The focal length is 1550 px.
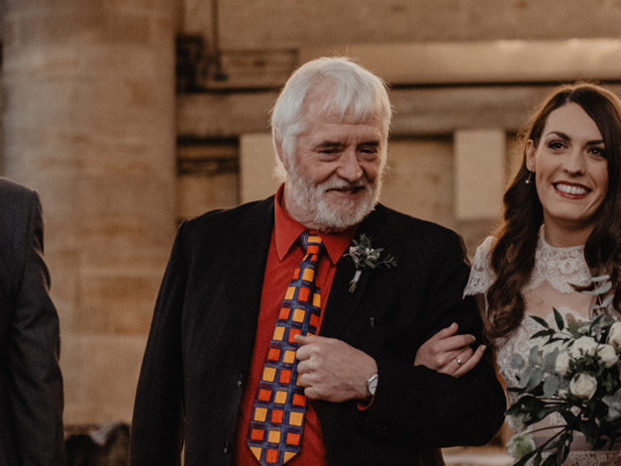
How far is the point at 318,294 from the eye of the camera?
3489 millimetres

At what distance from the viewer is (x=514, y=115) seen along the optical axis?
39.3 feet

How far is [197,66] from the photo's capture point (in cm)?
1256

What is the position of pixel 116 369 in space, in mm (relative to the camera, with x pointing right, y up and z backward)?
(-1477, -1041, -12076)

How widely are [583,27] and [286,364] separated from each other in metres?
9.13

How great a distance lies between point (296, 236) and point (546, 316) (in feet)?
2.34

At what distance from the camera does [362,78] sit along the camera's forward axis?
3470 mm

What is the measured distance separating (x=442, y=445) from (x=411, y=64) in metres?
9.05

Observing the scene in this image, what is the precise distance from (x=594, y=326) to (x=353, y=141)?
706 millimetres

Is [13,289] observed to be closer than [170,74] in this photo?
Yes

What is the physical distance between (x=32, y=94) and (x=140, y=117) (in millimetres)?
815

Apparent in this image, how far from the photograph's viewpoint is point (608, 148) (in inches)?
152

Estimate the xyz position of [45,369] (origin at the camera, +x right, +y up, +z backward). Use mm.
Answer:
(-525, -271, -3153)

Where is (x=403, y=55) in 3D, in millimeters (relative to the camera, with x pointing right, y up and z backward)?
(729, 1396, -12155)

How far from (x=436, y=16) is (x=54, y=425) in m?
9.47

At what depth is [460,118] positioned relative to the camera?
1203cm

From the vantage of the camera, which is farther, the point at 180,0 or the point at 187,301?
the point at 180,0

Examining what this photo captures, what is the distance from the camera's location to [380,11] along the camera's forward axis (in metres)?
12.4

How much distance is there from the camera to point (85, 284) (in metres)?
11.9

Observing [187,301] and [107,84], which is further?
[107,84]

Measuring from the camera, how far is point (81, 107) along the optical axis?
11.8m
